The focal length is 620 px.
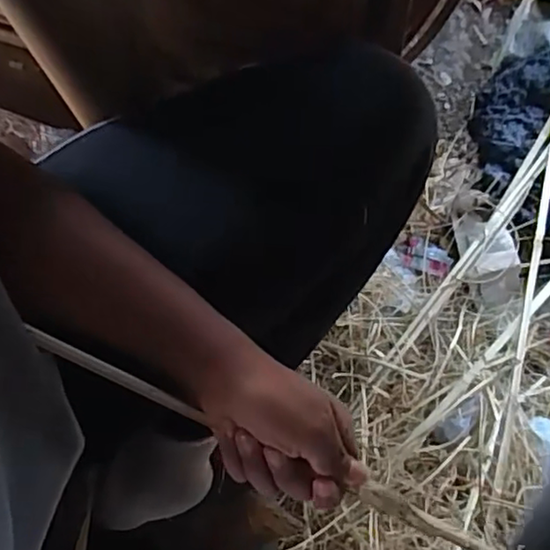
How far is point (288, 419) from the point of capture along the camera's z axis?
0.365 meters

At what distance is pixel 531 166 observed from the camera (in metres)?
1.286

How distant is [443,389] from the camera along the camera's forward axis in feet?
3.649

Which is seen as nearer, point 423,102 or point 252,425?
point 252,425

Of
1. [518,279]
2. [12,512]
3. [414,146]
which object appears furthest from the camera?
[518,279]

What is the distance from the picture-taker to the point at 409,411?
1121 millimetres

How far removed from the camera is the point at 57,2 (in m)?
0.388

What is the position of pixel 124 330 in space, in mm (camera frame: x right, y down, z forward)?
(-94, 36, 394)

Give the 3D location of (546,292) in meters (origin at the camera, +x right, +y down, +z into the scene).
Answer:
(0.525, 0.035, 1.171)

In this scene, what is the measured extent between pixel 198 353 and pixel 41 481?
0.402 ft

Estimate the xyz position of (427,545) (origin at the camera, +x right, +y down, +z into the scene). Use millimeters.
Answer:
(248, 438, 956)

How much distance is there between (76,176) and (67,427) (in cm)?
19.0

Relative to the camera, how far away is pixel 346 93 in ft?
1.575

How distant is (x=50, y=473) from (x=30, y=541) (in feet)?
0.139

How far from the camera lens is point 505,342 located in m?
1.172

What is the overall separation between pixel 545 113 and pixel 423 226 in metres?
0.346

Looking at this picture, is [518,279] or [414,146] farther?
[518,279]

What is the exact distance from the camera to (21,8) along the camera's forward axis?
396 millimetres

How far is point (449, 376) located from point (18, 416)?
0.896 meters

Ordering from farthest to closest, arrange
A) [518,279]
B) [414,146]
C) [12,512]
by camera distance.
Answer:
[518,279]
[414,146]
[12,512]

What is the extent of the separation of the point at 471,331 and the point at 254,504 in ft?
2.209

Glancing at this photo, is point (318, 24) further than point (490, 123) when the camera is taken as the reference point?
No

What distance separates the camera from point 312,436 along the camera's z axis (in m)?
0.365
